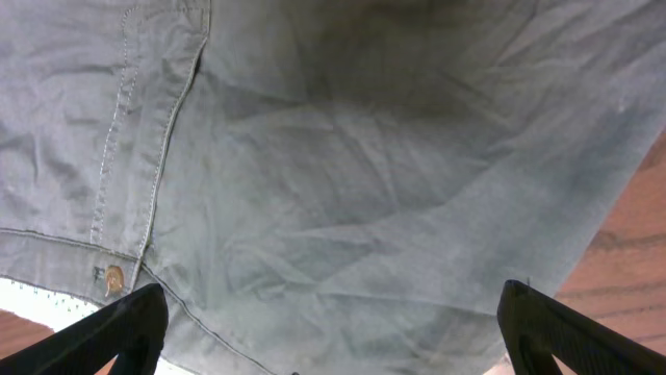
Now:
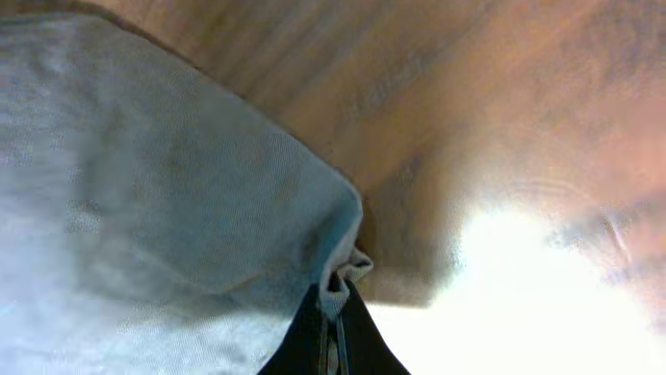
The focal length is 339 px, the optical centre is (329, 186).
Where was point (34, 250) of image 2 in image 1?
[219, 222]
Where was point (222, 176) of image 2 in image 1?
[345, 220]
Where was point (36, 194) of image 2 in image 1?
[238, 194]
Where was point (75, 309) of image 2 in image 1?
[225, 261]
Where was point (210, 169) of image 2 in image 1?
[340, 214]
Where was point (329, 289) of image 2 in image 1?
on the gripper
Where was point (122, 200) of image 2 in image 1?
[285, 213]
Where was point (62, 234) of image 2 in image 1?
[241, 219]
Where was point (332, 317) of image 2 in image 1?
on the gripper
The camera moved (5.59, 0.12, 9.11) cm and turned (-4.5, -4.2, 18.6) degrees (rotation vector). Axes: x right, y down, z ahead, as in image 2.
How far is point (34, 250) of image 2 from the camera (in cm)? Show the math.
Same point in image 1: (219, 222)
Lens distortion: small
Without the rotation = (219, 222) rotated by (4.5, 4.2, -18.6) degrees = (259, 224)
Parallax in x = 259 - 34 = 225 px
Pixels from centre = 259 - 329 = -70 px
Depth = (focal length × move right - pixels from centre × move ahead) / parallax = (339 × 5.59 - (-70) × 9.11) / 225 = (1895.01 - (-637.7)) / 225 = 2532.71 / 225 = 11.3 cm
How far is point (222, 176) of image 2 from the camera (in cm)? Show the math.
Same point in image 1: (345, 220)
Lens distortion: small
Without the rotation = (345, 220) rotated by (4.5, 4.2, -18.6) degrees = (375, 183)
Parallax in x = 375 - 222 = 153 px
Pixels from centre = 375 - 329 = 46 px
Depth = (focal length × move right - pixels from centre × move ahead) / parallax = (339 × 5.59 - 46 × 9.11) / 153 = (1895.01 - 419.06) / 153 = 1475.95 / 153 = 9.6 cm
